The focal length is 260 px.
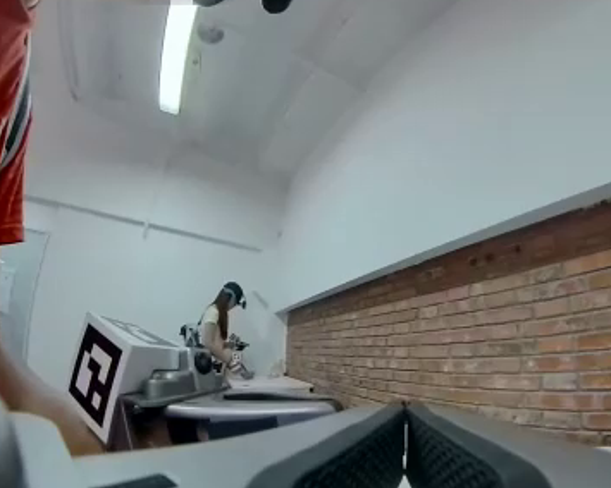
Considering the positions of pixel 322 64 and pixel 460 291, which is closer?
pixel 460 291

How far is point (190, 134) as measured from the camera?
349.0 cm

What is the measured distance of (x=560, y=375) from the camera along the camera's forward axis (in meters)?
0.470

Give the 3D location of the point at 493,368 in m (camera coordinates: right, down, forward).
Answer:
(0.653, 0.458, 0.708)

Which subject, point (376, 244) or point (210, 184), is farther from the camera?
point (210, 184)

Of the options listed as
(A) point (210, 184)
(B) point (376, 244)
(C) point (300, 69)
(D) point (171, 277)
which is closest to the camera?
(B) point (376, 244)

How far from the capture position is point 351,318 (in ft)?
5.806

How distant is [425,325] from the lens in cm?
110.5

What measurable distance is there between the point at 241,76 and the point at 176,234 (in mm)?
1864

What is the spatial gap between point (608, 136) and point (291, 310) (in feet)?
9.324

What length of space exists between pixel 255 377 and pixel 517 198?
2.886 meters

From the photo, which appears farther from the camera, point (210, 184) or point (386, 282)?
point (210, 184)

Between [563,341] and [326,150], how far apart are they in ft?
8.738

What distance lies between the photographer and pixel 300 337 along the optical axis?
265.7 cm

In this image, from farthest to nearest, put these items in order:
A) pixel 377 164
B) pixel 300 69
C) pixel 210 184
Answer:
pixel 210 184 > pixel 300 69 > pixel 377 164

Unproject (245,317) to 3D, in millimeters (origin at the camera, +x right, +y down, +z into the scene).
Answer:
(-729, 835, 3128)

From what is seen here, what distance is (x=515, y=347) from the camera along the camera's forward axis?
650 millimetres

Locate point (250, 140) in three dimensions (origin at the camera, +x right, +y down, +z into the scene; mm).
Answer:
(-734, -1303, 3411)

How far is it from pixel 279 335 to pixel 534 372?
113.33 inches

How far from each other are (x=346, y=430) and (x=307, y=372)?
2.518 m

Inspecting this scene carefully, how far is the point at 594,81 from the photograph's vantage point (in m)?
0.449

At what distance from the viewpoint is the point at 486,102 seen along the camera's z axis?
900 millimetres

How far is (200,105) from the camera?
3030mm
